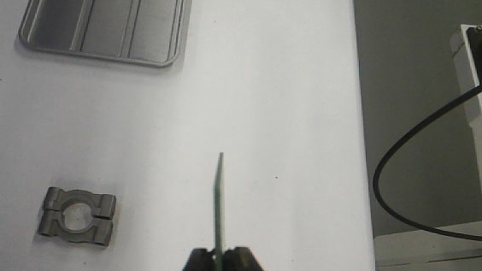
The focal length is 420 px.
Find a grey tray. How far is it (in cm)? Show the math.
Position in the image: (137, 29)
Edges: (19, 30), (183, 30)
Span in pixels = 183 - 19 = 164 px
Real span ~ 14.9 cm
Depth = focal length * real span / span in pixels = 420 * 14.9 / 164 = 38.2 cm
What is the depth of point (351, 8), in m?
0.446
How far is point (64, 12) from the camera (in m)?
0.403
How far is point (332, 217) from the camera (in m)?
0.353
